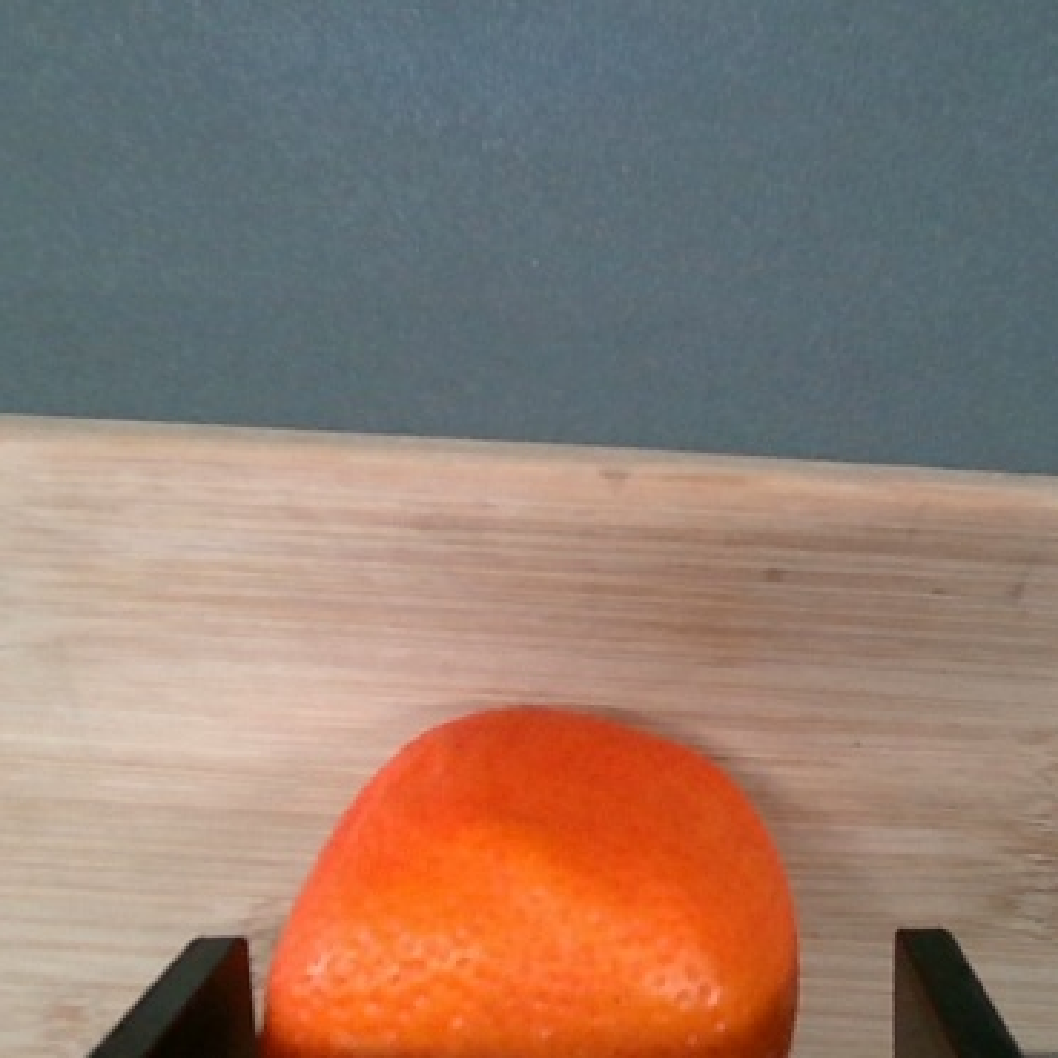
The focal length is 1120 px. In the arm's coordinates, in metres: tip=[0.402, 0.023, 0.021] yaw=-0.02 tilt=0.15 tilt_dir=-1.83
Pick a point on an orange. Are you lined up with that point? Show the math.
Orange: pixel (537, 976)
Where the gripper would land: (578, 1005)
Error right in the image ≈ -0.001 m
Error up in the image ≈ 0.028 m
Image right, in the arm's axes = (cos(yaw), sin(yaw)) = (cos(-0.02), sin(-0.02)) = (1.000, -0.020)
Image up, in the arm's axes = (-sin(yaw), cos(yaw)) = (0.020, 1.000)
Move = error right · image right + error up · image up = -0.001 · (1.000, -0.020) + 0.028 · (0.020, 1.000) = (0.000, 0.028) m
Goal = tip + move = (0.402, 0.023) + (0.000, 0.028) = (0.402, 0.051) m
Distance to move = √(0.000² + 0.028²) = 0.028 m
Lined up (within 0.02 m)? 0.028 ≥ 0.02, so no
